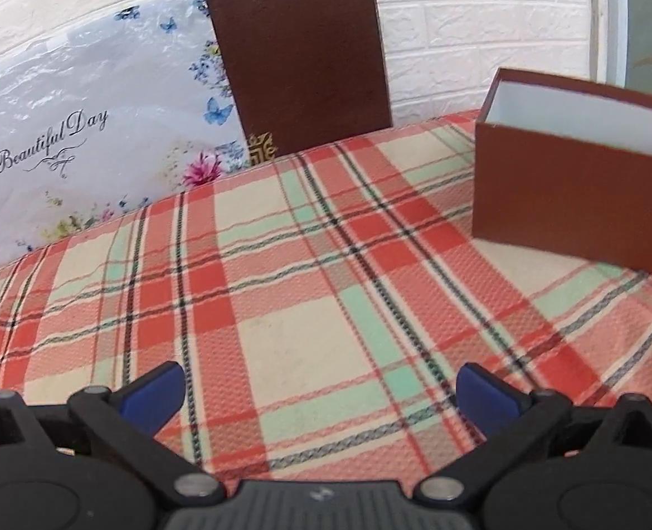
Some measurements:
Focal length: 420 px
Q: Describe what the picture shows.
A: A gripper with two blue-padded fingers faces a plaid cloth, with an open brown box, an upright dark brown panel and a shiny floral-printed item set near a white brick-patterned wall.
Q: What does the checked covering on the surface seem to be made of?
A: Woven fabric
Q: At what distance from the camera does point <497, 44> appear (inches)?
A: Somewhere near 21.5 in.
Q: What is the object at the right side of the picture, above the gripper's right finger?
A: It is an open brown box with a white inside.
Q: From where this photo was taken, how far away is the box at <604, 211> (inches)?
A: Roughly 9.9 in.
